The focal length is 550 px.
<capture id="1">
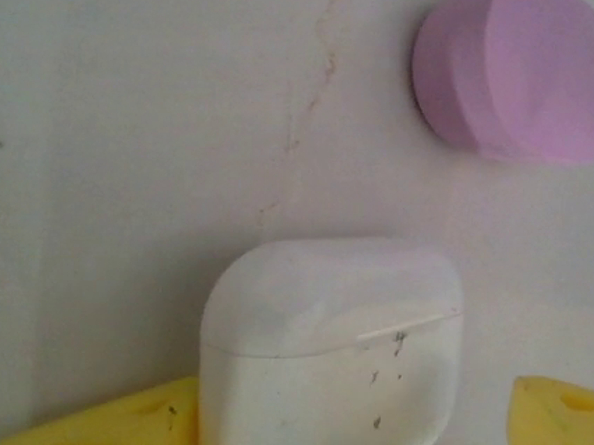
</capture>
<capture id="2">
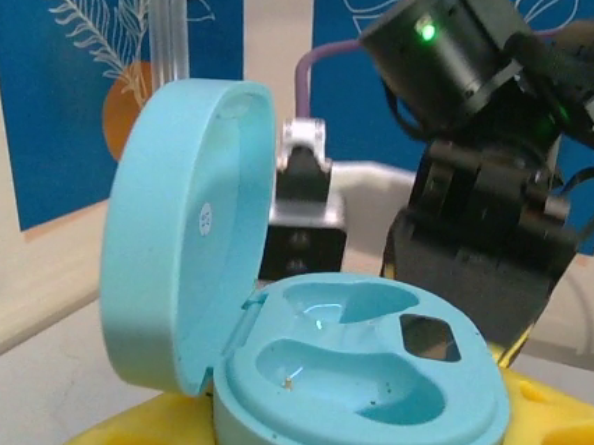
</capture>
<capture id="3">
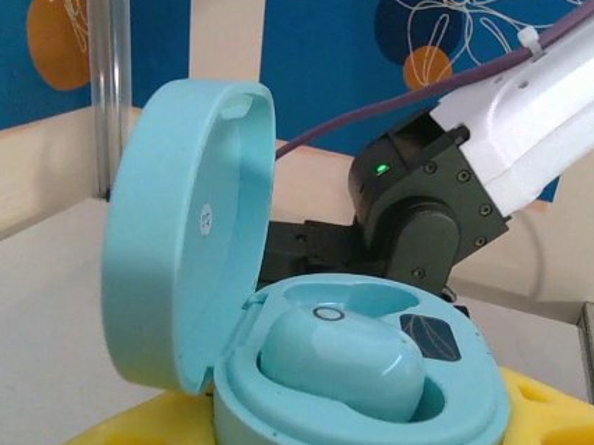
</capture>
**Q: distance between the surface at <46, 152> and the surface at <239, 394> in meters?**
Around 0.804 m.

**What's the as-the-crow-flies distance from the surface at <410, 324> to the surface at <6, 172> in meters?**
Around 0.757 m.

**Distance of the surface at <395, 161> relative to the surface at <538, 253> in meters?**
Around 0.511 m.

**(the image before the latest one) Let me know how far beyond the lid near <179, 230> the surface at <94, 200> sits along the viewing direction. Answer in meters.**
Around 0.753 m.

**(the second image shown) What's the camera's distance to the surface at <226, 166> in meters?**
Around 0.089 m.

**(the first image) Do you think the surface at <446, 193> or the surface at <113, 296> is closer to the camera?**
The surface at <113, 296>.

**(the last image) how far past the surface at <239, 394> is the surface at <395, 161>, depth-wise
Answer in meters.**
Around 0.206 m.

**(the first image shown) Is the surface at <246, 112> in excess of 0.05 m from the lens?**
Yes.

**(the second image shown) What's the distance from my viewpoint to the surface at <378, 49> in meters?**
Around 0.256 m.

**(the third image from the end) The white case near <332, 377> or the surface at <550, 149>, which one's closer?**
The white case near <332, 377>.

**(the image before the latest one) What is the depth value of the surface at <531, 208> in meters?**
Around 0.200 m.

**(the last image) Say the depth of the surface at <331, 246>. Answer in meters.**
Around 0.299 m.

